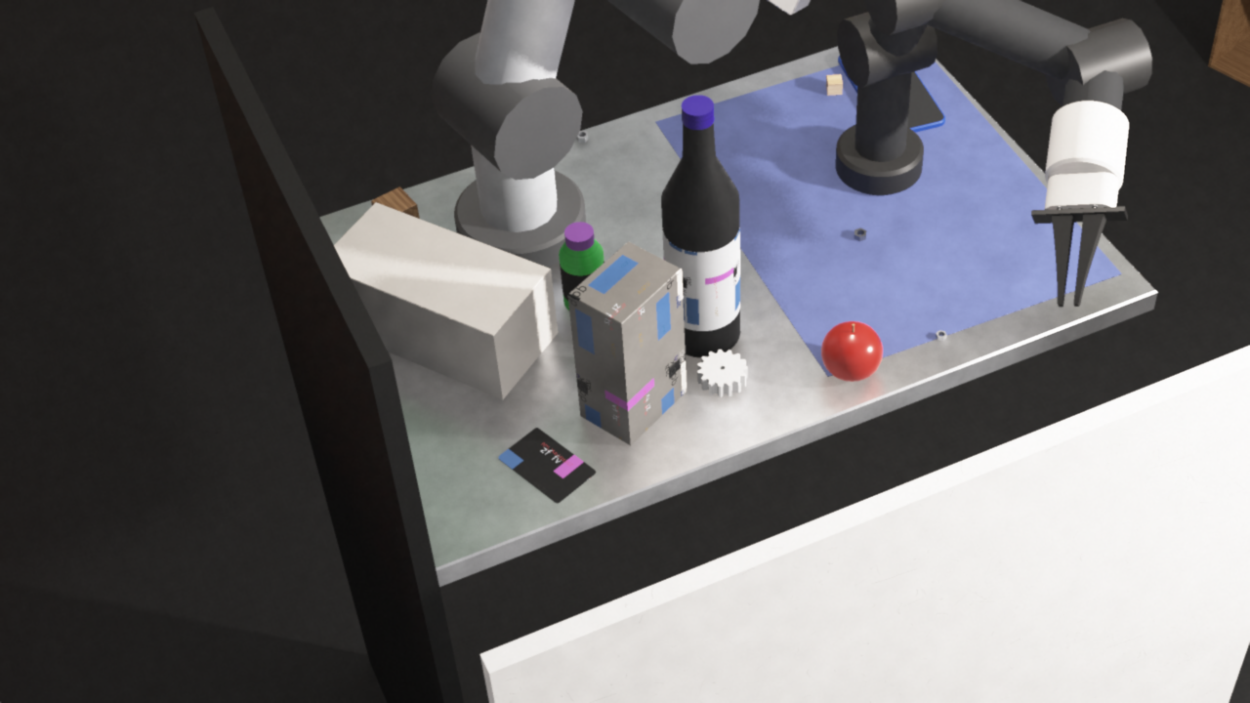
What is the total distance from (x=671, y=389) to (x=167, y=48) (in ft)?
7.309

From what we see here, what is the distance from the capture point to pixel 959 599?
5.479ft

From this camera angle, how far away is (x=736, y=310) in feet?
6.110

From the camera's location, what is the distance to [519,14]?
180.4 cm

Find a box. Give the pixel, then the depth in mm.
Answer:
[629,342], 1710 mm

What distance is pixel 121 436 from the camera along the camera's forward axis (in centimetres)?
300.4

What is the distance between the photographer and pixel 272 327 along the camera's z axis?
315.9cm

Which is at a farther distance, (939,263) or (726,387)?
(939,263)

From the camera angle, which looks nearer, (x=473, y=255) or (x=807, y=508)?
(x=473, y=255)

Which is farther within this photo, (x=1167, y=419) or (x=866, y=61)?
(x=866, y=61)

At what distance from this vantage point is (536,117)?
1.854 m

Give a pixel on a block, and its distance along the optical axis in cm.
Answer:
(834, 85), 215.1 cm

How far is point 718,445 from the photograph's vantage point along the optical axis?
5.917 ft

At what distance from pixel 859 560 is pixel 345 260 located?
64.1 centimetres

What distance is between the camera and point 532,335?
1.867 metres

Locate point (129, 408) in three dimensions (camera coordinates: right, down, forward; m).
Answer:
(-0.822, 0.095, 3.047)

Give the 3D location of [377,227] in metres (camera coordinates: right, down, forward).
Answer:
(-0.257, -0.129, 1.906)

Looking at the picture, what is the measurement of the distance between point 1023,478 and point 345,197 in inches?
80.13

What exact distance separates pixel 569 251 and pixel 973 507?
0.528 m
